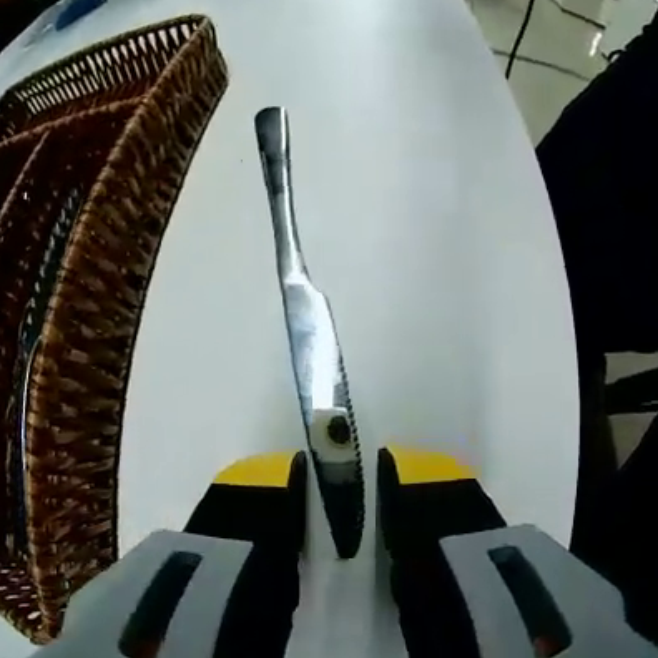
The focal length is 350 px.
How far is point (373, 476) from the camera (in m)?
0.116
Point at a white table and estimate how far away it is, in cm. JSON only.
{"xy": [429, 193], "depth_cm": 15.9}
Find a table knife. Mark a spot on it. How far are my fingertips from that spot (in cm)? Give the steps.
Where the fingertips would meet: pixel (322, 437), depth ≈ 12.4 cm
Table knife: pixel (306, 318), depth ≈ 13.9 cm
Ahead = object depth − fingertip depth = 13.9 − 12.4 = 1.5 cm
Right of the fingertips ≈ -0.6 cm
Down from the fingertips ≈ -4.4 cm
Distance = √(ahead² + right² + down²) = √(1.5² + (-0.6)² + (-4.4)²) = 4.7 cm
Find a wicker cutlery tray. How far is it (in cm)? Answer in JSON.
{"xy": [105, 276], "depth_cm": 12.0}
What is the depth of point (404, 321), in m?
0.137
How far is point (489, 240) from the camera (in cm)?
14.9
